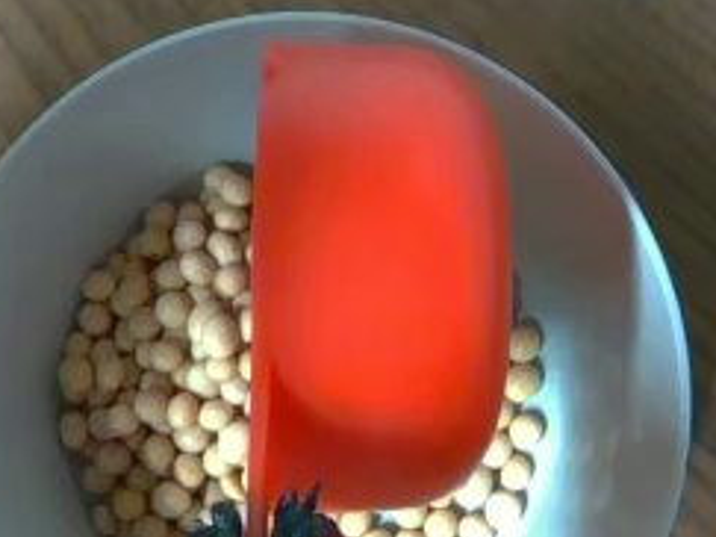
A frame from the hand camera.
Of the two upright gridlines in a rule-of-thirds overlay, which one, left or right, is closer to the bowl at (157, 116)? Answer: Left.
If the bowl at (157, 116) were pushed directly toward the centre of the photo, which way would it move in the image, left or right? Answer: Right.
